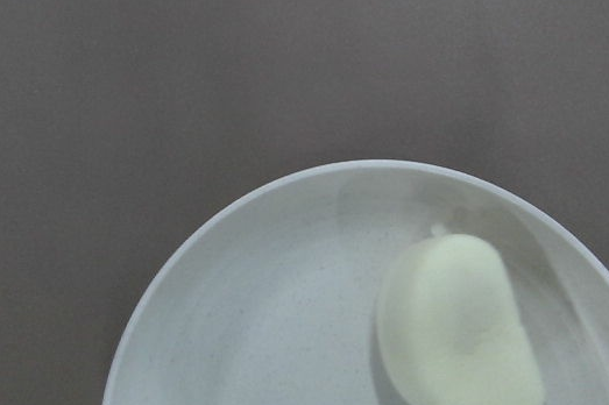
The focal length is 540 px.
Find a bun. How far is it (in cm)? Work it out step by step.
Pixel: (460, 325)
Endpoints: (380, 362), (519, 315)
Span in the image = sqrt((519 - 380)^2 + (362 - 315)^2) = 147 px
Real span: about 5.5 cm
Distance from the camera = focal length * real span / span in the image = 540 * 5.5 / 147 = 20.2 cm
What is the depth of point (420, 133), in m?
0.23
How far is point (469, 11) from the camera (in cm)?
23.5
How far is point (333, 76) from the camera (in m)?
0.24
